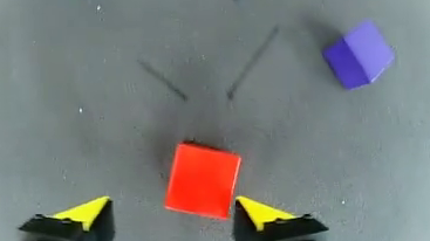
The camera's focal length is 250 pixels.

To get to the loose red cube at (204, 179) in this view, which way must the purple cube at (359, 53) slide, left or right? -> Left
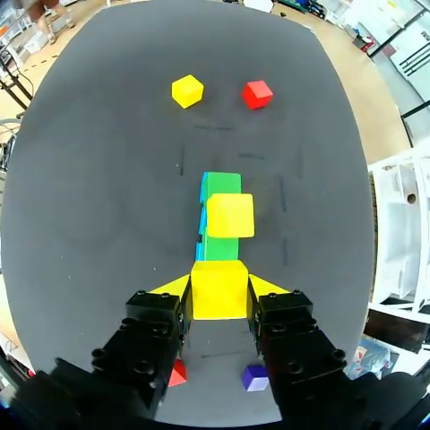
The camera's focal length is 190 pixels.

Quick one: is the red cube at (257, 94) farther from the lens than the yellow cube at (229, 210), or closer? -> Farther
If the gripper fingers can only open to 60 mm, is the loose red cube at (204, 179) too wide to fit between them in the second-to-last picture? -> Nope
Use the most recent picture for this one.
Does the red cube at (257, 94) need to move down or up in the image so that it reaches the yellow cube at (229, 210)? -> Down
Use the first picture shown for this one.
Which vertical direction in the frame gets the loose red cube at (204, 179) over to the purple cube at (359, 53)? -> Up
